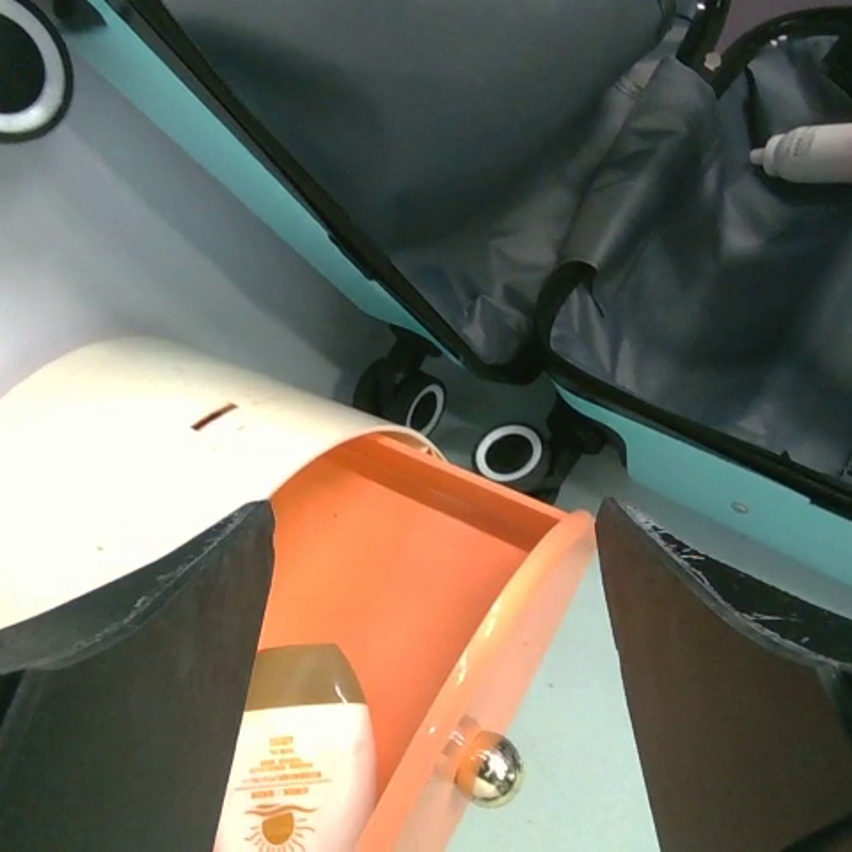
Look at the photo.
Question: Would a robot be mistaken if it reported that the round metal knob appears left of the sunscreen tube in the camera image?
Answer: Yes.

Question: To start with the leftmost of the two items in the image, which should the arm pick up, the round metal knob or the sunscreen tube?
Answer: The sunscreen tube.

Question: If one arm comes in from the left edge of the photo and another from the right, which arm is farther from the cream cylindrical box at [98, 460], left or right?
Answer: Right.

Question: Suppose the image is mirrored so that its top and bottom trade places. Is the cream cylindrical box at [98, 460] then on the right or left side?
Answer: Left.

